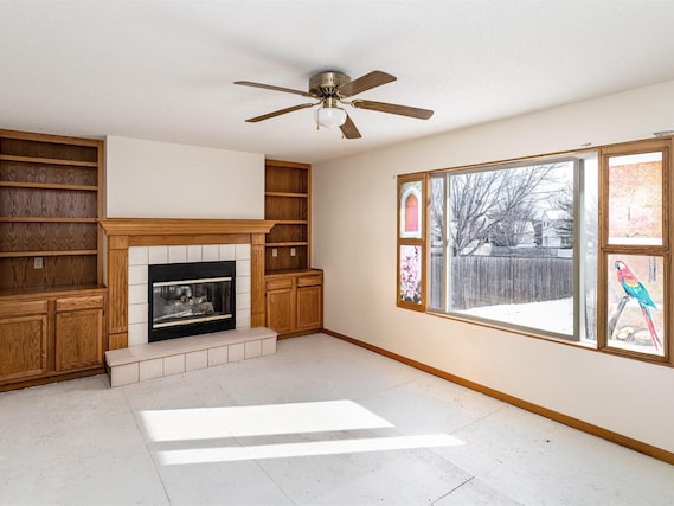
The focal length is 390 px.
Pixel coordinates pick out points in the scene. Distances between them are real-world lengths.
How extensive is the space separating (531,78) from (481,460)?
2538 mm

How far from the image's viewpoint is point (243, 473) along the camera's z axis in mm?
2467

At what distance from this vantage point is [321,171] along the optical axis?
5880 millimetres

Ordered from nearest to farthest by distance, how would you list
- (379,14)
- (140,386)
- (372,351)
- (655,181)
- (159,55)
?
(379,14), (159,55), (655,181), (140,386), (372,351)

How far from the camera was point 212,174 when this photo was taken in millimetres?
4877

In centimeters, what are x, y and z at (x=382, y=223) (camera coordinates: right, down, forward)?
(55, -36, 486)

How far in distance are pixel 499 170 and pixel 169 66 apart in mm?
2877

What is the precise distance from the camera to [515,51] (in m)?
2.21

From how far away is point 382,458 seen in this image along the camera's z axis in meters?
2.65

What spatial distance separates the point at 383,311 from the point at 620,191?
2731mm

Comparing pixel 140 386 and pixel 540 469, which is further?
pixel 140 386

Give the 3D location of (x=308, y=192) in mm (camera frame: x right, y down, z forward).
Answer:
(-444, -935, 6103)

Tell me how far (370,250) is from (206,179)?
2221mm

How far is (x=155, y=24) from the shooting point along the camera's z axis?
1921 mm

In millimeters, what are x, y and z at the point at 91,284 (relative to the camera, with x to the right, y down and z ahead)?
(-2739, 358, 4356)

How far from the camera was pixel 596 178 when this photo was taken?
10.0 ft

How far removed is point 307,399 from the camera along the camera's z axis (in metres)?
3.57

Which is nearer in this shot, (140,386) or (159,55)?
(159,55)

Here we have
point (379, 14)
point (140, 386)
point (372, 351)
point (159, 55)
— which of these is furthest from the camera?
point (372, 351)

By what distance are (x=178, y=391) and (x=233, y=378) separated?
1.83 feet

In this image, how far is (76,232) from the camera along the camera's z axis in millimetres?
4477

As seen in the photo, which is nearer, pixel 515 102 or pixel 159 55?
pixel 159 55

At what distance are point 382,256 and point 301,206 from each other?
1.91 metres
